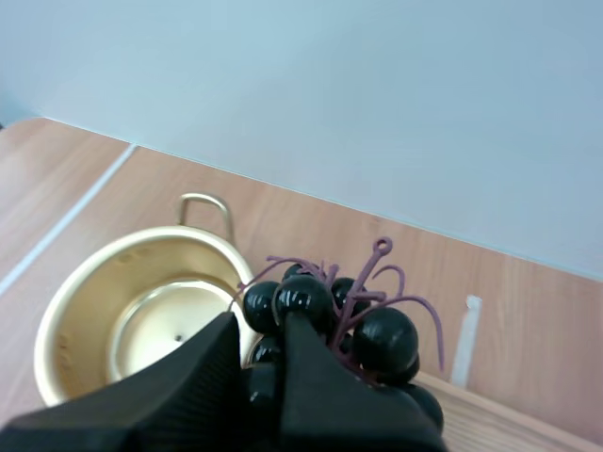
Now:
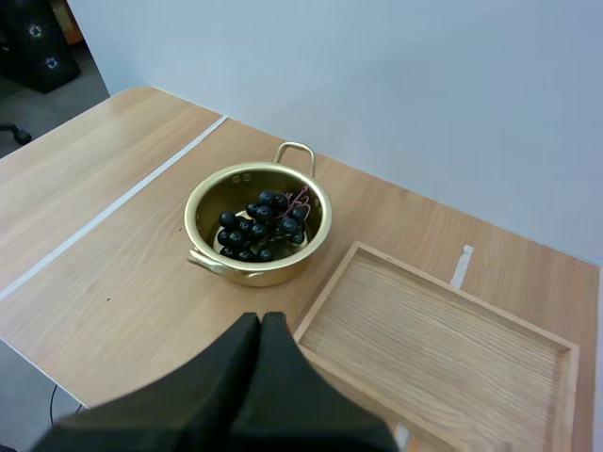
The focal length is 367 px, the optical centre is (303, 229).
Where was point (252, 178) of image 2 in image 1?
[146, 252]
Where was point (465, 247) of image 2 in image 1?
[469, 299]
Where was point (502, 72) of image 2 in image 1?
[495, 43]
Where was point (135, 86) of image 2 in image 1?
[24, 118]
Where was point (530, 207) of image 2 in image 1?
[559, 233]
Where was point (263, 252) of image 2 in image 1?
hidden
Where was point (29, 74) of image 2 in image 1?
out of view
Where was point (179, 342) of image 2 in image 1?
out of view
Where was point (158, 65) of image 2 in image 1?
[34, 91]
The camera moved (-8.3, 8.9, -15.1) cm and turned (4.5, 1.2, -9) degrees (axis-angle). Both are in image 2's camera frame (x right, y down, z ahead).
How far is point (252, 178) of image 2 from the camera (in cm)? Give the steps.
Match in image 1: (146, 252)
Lens distortion: small
Without the rotation = (146, 252) rotated by (-4.5, -1.2, 9) degrees = (132, 255)
Shift in x = 132 - 252 = -120 px
Pixels from centre = 132 - 303 = -171 px
Depth = (focal length * move right - pixels from centre * move ahead) / shift = (367 * (-8.3) - (-171) * (-15.1)) / (-120) = (-3046.1 - 2582.1) / (-120) = -5628.2 / (-120) = 46.9 cm
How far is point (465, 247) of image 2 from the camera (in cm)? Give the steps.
Match in image 1: (469, 299)
Lens distortion: small
Without the rotation = (469, 299) rotated by (-4.5, -1.2, 9) degrees = (448, 354)
Shift in y = 354 - 247 = 107 px
Pixels from centre = 354 - 229 = 125 px
Depth = (focal length * move down - pixels from centre * move ahead) / shift = (367 * 8.9 - 125 * (-15.1)) / 107 = (3266.3 - (-1887.5)) / 107 = 5153.8 / 107 = 48.2 cm
